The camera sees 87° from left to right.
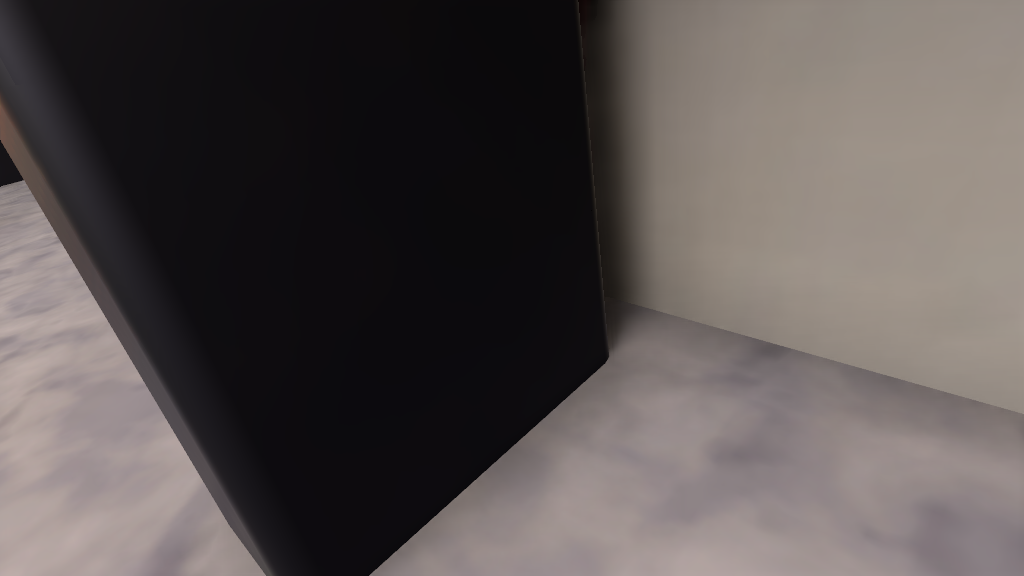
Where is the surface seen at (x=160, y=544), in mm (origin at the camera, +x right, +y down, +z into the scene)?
(-125, 92, 194)

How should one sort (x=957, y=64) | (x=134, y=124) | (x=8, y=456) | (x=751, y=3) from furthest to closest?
(x=8, y=456) > (x=751, y=3) > (x=957, y=64) > (x=134, y=124)

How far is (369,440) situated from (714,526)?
0.354 feet

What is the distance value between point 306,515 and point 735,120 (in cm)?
19.9

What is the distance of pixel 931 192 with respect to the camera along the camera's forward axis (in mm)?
175

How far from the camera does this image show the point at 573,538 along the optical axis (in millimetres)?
170

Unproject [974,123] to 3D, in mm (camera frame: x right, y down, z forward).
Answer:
(137, -49, 161)

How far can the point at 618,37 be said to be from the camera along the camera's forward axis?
0.226m

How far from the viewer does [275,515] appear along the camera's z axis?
142mm

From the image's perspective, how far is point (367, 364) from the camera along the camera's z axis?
0.496 ft

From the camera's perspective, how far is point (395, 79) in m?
0.138

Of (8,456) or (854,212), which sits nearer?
(854,212)

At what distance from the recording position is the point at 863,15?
0.167m

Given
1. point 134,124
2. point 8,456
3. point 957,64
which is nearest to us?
point 134,124

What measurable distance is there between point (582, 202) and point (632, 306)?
96 millimetres

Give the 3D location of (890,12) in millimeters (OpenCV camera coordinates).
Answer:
(114, -83, 163)

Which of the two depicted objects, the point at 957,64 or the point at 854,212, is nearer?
the point at 957,64

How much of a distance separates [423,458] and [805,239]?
0.164m

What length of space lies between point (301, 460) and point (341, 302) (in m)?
0.043

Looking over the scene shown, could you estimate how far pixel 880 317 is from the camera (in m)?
0.203

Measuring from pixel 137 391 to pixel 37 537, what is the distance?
0.302 feet

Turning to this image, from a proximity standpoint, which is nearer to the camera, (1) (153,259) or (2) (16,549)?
(1) (153,259)

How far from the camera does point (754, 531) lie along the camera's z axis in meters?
0.163
